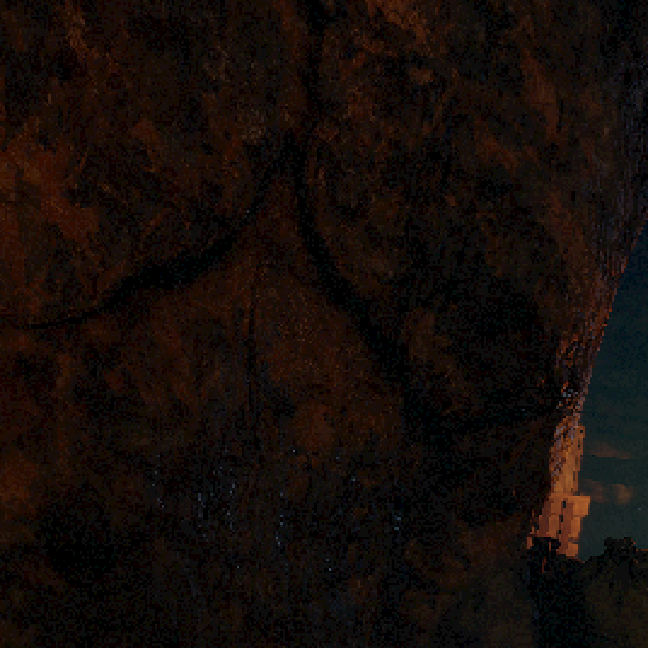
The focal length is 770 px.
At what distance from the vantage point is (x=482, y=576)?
3.67 metres

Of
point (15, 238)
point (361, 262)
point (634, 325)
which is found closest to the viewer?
point (15, 238)

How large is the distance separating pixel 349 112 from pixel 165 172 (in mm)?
823

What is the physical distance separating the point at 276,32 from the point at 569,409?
222 centimetres

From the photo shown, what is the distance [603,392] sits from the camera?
32.2 ft

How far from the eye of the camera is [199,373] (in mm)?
2141

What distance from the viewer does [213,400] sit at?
2181 millimetres

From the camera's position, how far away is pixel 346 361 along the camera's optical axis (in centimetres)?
285

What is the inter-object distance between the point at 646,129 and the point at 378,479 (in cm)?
227

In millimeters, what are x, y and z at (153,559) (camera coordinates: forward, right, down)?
(1751, -400, 550)

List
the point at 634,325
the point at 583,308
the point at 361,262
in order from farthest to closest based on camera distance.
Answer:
the point at 634,325 > the point at 583,308 > the point at 361,262

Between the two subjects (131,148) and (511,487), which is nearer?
(131,148)

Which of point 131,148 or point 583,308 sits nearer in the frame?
point 131,148

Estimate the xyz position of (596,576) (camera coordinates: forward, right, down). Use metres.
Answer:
(4.16, 1.42, 1.34)

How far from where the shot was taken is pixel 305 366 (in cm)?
268

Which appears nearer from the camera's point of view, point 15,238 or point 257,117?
point 15,238

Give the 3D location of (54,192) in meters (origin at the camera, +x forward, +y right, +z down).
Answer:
(1.74, -0.62, -0.30)

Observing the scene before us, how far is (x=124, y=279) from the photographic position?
75.9 inches

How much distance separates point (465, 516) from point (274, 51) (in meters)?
2.23

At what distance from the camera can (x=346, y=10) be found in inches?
101

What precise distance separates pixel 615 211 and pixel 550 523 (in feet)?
13.6

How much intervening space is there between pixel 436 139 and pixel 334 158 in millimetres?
485

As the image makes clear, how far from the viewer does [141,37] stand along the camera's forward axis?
6.50ft
